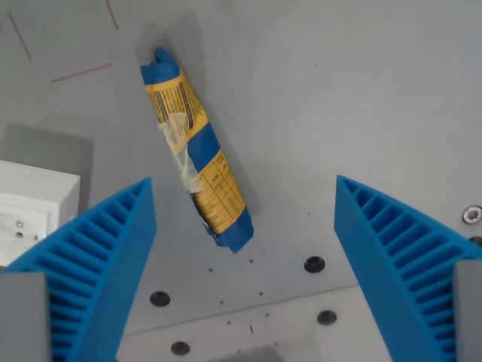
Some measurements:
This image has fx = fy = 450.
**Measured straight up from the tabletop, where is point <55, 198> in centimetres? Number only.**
3.9

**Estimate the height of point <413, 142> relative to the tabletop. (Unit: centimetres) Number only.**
0.0

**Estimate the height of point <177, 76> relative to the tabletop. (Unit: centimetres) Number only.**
3.1

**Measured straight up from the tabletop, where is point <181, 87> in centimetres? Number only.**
3.0

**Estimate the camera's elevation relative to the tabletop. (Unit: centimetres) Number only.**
32.4

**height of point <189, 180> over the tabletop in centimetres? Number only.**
3.7

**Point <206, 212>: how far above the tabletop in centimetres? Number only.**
3.5

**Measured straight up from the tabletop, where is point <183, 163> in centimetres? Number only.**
3.5

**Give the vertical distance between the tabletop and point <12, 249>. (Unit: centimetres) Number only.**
3.6

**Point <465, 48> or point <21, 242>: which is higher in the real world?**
point <21, 242>

